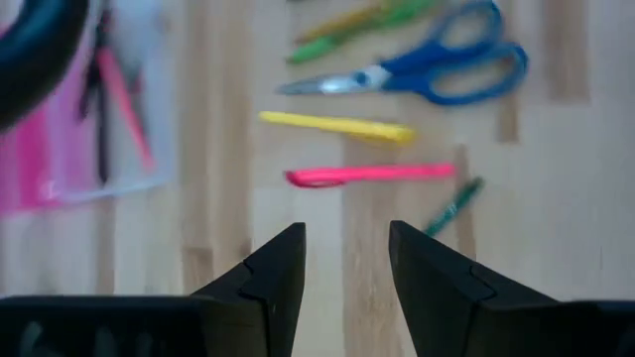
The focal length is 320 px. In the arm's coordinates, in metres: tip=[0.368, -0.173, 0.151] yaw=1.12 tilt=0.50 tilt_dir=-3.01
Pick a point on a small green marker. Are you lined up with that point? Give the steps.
Small green marker: at (451, 207)
Spot straight below the gripper: (389, 217)
Error right in the image ≈ 0.047 m
Error up in the image ≈ 0.008 m
Image right, in the arm's axes = (cos(yaw), sin(yaw)) = (cos(1.12), sin(1.12)) = (0.436, 0.900)
Image up, in the arm's axes = (-sin(yaw), cos(yaw)) = (-0.900, 0.436)
Move = error right * image right + error up * image up = 0.047 * (0.436, 0.900) + 0.008 * (-0.900, 0.436) = (0.013, 0.046) m
Goal = tip + move = (0.368, -0.173) + (0.013, 0.046) = (0.381, -0.127) m
Distance to move = sqrt(0.013^2 + 0.046^2) = 0.048 m
Lined up (within 0.02 m)? 0.048 >= 0.02, so no
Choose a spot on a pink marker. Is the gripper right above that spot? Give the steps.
Pink marker: at (367, 176)
Spot straight below the gripper: (389, 217)
Error right in the image ≈ -0.017 m
Error up in the image ≈ 0.034 m
Image right, in the arm's axes = (cos(yaw), sin(yaw)) = (cos(1.12), sin(1.12)) = (0.436, 0.900)
Image up, in the arm's axes = (-sin(yaw), cos(yaw)) = (-0.900, 0.436)
Move = error right * image right + error up * image up = -0.017 * (0.436, 0.900) + 0.034 * (-0.900, 0.436) = (-0.038, 0.000) m
Goal = tip + move = (0.368, -0.173) + (-0.038, 0.000) = (0.330, -0.173) m
Distance to move = sqrt((-0.038)^2 + 0.000^2) = 0.038 m
Lined up (within 0.02 m)? 0.038 >= 0.02, so no
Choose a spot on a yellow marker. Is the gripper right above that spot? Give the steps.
Yellow marker: at (337, 127)
Spot straight below the gripper: (389, 217)
Error right in the image ≈ -0.040 m
Error up in the image ≈ 0.075 m
Image right, in the arm's axes = (cos(yaw), sin(yaw)) = (cos(1.12), sin(1.12)) = (0.436, 0.900)
Image up, in the arm's axes = (-sin(yaw), cos(yaw)) = (-0.900, 0.436)
Move = error right * image right + error up * image up = -0.040 * (0.436, 0.900) + 0.075 * (-0.900, 0.436) = (-0.085, -0.003) m
Goal = tip + move = (0.368, -0.173) + (-0.085, -0.003) = (0.283, -0.176) m
Distance to move = sqrt((-0.085)^2 + (-0.003)^2) = 0.085 m
Lined up (within 0.02 m)? 0.085 >= 0.02, so no
